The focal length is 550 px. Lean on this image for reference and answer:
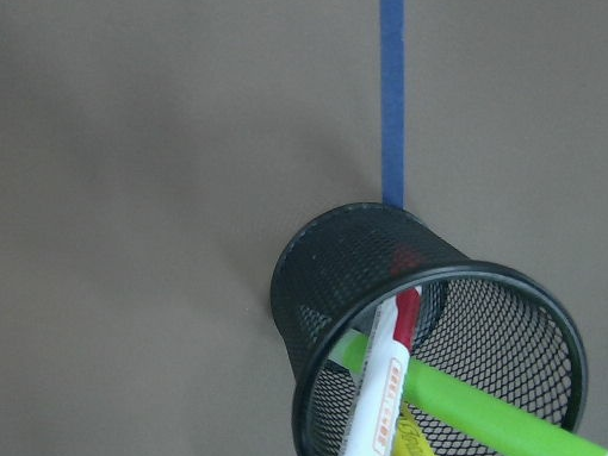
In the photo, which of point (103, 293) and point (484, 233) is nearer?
point (103, 293)

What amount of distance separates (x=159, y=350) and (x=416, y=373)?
115 mm

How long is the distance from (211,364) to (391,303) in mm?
101

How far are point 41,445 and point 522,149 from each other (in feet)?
0.831

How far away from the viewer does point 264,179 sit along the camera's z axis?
232mm

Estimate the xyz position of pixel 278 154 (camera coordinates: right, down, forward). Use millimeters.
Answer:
(-11, -31, 230)

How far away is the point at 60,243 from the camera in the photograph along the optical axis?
0.224 meters

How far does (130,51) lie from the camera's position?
211 millimetres

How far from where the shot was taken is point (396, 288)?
0.159 metres

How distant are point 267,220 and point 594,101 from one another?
0.156m

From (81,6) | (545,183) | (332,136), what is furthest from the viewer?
(545,183)

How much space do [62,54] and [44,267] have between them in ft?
0.278

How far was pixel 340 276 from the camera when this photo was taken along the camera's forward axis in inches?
7.20

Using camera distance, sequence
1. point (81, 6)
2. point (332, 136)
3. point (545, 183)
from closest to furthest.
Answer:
point (81, 6) < point (332, 136) < point (545, 183)

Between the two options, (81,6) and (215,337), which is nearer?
(81,6)

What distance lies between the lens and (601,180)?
0.849ft

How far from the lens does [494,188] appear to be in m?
0.251

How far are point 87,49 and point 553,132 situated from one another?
0.199 m

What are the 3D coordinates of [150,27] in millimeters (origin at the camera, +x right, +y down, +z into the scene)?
(-58, -76, 210)

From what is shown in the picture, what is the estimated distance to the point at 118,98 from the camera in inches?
8.43

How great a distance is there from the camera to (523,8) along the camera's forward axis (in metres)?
0.232

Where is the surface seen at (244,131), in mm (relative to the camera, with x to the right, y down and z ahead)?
(-24, -39, 225)
